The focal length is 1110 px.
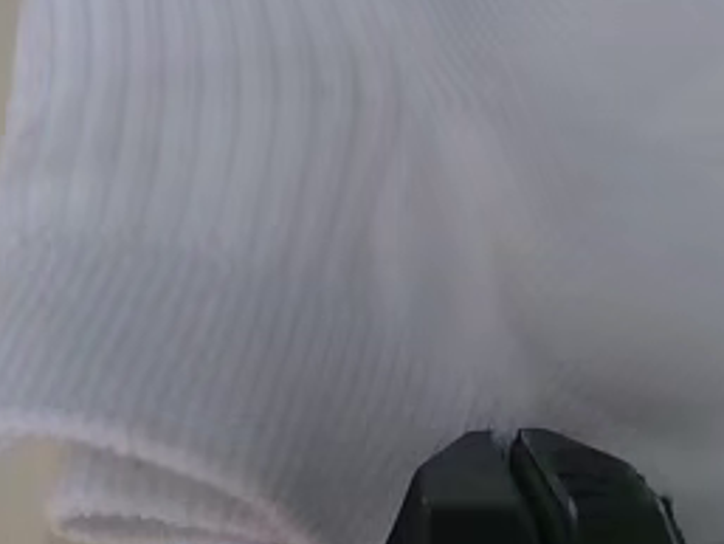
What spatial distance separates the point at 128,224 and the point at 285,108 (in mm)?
19

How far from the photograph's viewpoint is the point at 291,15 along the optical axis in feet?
0.375

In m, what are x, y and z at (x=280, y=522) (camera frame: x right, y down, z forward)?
(-0.007, 0.021, 0.092)

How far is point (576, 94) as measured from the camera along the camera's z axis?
11.1cm

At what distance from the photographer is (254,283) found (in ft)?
0.323

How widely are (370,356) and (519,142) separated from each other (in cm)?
2.7

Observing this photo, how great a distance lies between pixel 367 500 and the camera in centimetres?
9.4

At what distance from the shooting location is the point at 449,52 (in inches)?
4.45

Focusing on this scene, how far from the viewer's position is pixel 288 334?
9.7cm

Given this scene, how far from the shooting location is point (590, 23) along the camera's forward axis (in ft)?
0.376

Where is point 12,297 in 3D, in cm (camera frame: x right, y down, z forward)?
(-3.0, 0.2, 9.9)

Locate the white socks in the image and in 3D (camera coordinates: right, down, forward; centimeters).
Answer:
[556,136], at (1.9, -1.3, 10.9)

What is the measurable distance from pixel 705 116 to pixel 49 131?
63 millimetres

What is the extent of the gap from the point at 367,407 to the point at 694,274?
0.104ft

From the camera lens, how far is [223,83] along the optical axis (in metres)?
0.109

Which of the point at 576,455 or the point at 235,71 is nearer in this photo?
the point at 576,455
